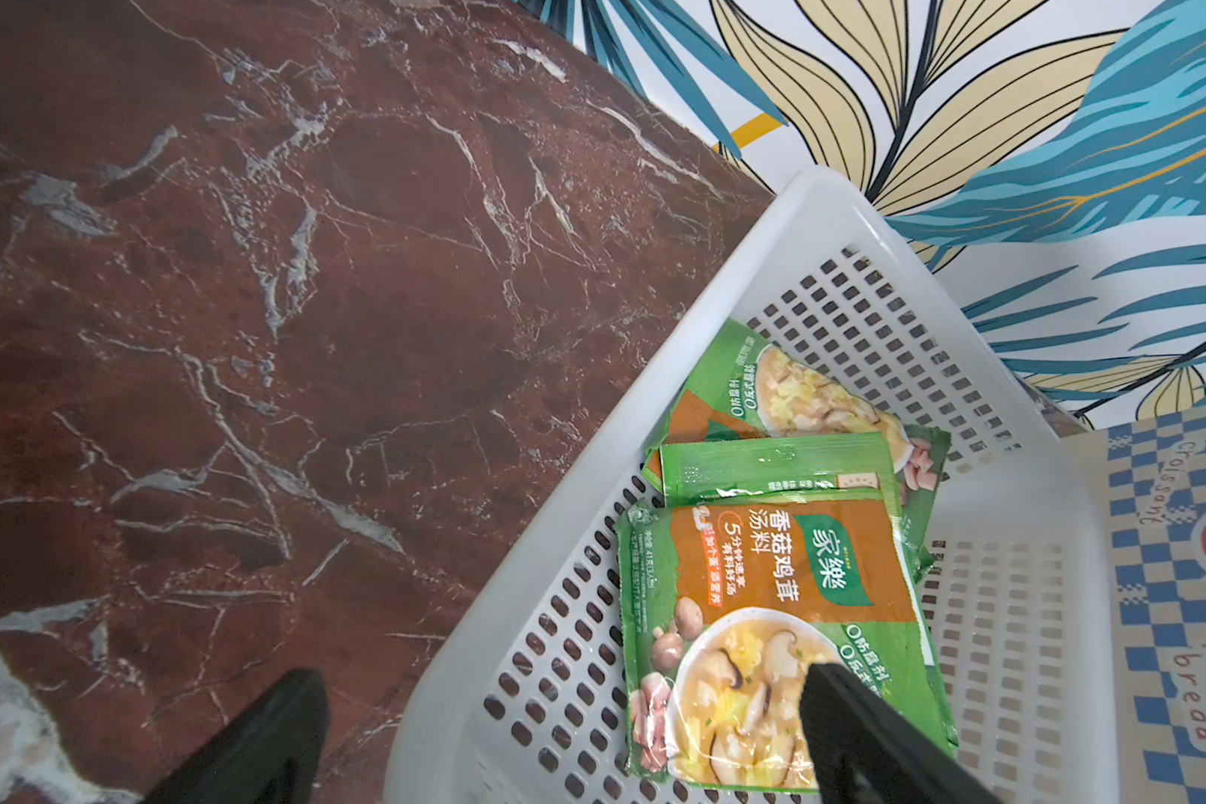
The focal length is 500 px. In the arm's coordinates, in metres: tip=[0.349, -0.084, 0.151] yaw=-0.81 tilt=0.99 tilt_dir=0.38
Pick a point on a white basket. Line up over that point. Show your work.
White basket: at (507, 760)
Where the gripper would land: (496, 674)
Gap right in the image: about 0.045 m
Gap up in the image: about -0.034 m
Image right, in the arm's axes = (cos(yaw), sin(yaw)) = (cos(-0.81), sin(-0.81)) = (0.689, -0.724)
Image up, in the arm's axes = (-sin(yaw), cos(yaw)) = (0.724, 0.689)
Move = gap right * image right + gap up * image up = 0.045 * (0.689, -0.724) + (-0.034) * (0.724, 0.689) = (0.006, -0.056) m
New position = tip + move = (0.349, -0.084) + (0.006, -0.056) = (0.355, -0.140) m
Length of the move = sqrt(0.006^2 + (-0.056)^2) = 0.056 m
Lined up already (within 0.02 m)? 0.056 >= 0.02, so no
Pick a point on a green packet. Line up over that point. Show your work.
Green packet: at (761, 588)
Where the gripper would land: (496, 674)
Gap right in the image: about 0.169 m
Gap up in the image: about 0.030 m
Image right, in the arm's axes = (cos(yaw), sin(yaw)) = (cos(-0.81), sin(-0.81)) = (0.689, -0.724)
Image up, in the arm's axes = (-sin(yaw), cos(yaw)) = (0.724, 0.689)
Move = gap right * image right + gap up * image up = 0.169 * (0.689, -0.724) + 0.030 * (0.724, 0.689) = (0.138, -0.102) m
New position = tip + move = (0.349, -0.084) + (0.138, -0.102) = (0.487, -0.186) m
Length of the move = sqrt(0.138^2 + (-0.102)^2) = 0.172 m
Lined up already (within 0.02 m)? 0.172 >= 0.02, so no
